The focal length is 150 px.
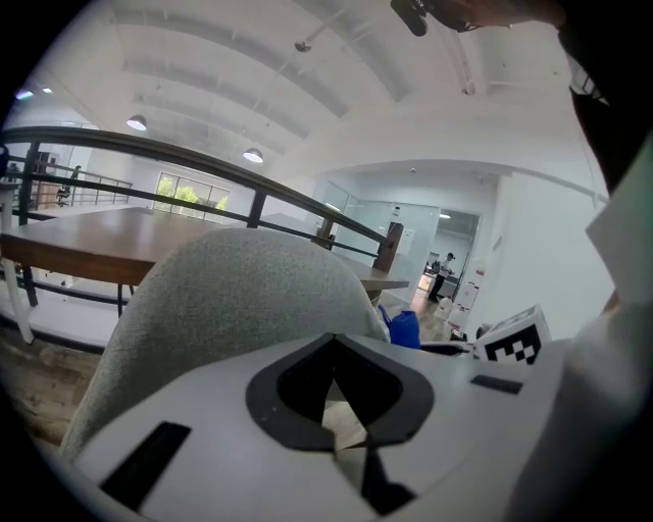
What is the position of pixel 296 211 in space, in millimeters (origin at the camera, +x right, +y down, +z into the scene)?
(-839, -1259, 3828)

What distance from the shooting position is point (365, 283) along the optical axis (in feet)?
1.18

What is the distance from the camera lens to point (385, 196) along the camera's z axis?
4076mm

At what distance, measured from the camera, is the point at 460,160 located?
1275 mm

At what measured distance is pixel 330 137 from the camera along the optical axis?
3064mm

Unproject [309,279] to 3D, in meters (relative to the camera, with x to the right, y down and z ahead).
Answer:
(-0.024, 0.024, 0.192)

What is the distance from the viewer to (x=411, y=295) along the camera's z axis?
3396 mm

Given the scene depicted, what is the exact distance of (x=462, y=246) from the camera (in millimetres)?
4991

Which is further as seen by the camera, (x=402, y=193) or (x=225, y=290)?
(x=402, y=193)

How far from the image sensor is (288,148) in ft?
14.31

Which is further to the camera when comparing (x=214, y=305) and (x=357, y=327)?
(x=357, y=327)

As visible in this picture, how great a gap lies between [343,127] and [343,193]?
1.86 m

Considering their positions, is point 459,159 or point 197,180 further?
point 197,180

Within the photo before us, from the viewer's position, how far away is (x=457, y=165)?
1.40m

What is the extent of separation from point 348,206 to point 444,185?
106.75 inches

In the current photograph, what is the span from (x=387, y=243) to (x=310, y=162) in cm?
305.0

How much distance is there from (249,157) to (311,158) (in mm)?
1565

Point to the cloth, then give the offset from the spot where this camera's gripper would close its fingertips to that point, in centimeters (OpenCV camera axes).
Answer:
[405, 329], offset (9.8, 4.3, 8.3)
